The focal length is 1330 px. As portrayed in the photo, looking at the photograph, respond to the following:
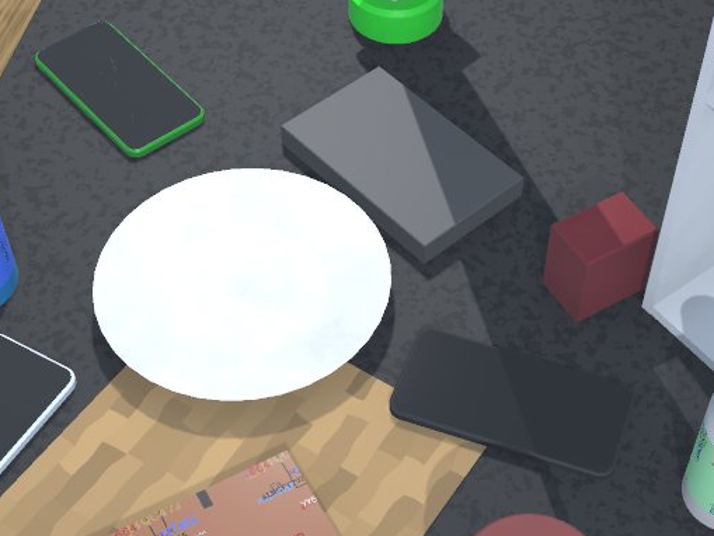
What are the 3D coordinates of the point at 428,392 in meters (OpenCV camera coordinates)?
(0.046, 0.080, 0.860)

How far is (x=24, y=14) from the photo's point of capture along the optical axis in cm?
253.5

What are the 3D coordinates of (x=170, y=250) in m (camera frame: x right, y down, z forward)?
(-0.130, -0.012, 0.941)

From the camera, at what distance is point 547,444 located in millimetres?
834

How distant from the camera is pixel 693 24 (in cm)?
109.5

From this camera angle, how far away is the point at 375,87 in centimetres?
102.3

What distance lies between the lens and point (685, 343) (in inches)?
35.02

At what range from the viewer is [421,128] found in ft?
3.264

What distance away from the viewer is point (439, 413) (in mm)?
850

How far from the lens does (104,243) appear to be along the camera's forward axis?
37.63 inches
